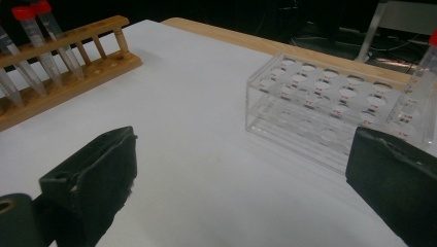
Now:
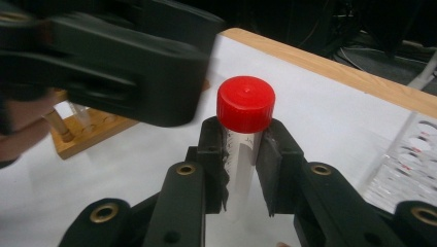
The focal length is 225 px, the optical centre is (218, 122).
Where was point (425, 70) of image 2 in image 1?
[360, 51]
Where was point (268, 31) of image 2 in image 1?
[221, 26]
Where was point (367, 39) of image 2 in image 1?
[314, 29]
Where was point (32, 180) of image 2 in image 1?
out of view
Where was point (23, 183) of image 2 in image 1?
out of view
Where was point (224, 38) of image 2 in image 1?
[161, 25]
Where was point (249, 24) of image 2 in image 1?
[203, 20]
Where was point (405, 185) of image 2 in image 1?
[280, 109]
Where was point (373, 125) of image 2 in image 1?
hidden
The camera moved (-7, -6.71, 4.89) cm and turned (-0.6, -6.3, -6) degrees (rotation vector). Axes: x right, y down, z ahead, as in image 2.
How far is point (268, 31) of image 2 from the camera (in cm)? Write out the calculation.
Match in image 1: (221, 26)
Lens distortion: small
Without the rotation = (221, 26) rotated by (0.6, 6.3, 6) degrees = (256, 24)
Shift in x = 256 - 268 = -12 px
Pixels from centre = 256 - 218 = 38 px
Depth = (focal length × move right - pixels from centre × move ahead) / shift = (225 × (-7) - 38 × 4.89) / (-12) = (-1575 - 185.82) / (-12) = -1760.82 / (-12) = 146.7 cm
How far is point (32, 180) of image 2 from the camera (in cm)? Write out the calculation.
Match in image 1: out of view, so can't triangulate
Depth by eye ≈ 27.2 cm
